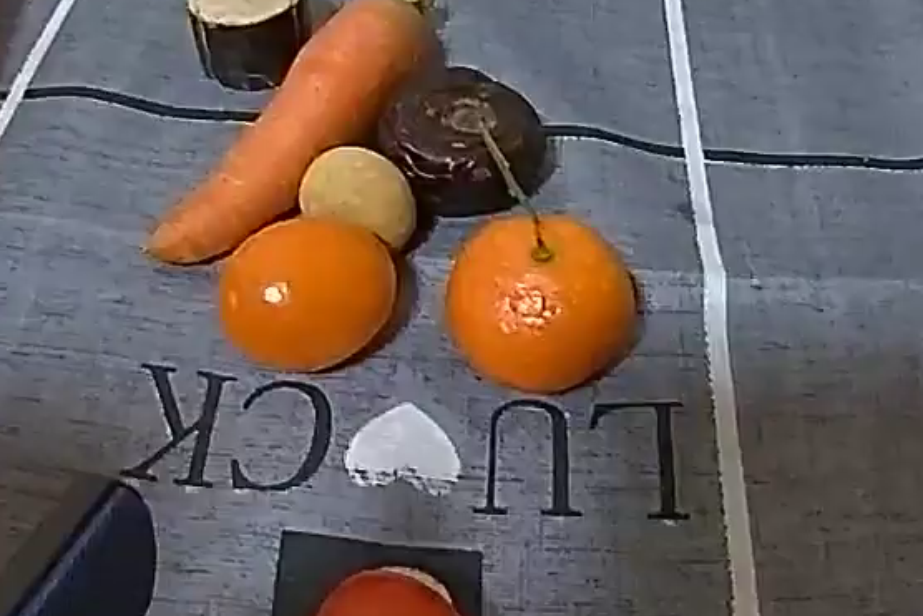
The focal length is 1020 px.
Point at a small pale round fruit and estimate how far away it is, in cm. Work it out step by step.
Location: (361, 195)
Edges: (306, 171), (417, 214)
Apparent size = sqrt((417 - 306)**2 + (214 - 171)**2) = 119 px
Actual size ~ 2.8 cm
Distance = focal length * actual size / apparent size = 1020 * 2.8 / 119 = 24.0 cm
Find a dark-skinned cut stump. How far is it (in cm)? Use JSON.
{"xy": [248, 17], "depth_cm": 26.7}
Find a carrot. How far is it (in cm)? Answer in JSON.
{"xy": [302, 125], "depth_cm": 24.6}
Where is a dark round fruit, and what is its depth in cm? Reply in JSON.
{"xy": [463, 145], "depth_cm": 24.9}
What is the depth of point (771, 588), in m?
0.197
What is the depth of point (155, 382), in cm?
21.1
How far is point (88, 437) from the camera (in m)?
0.198
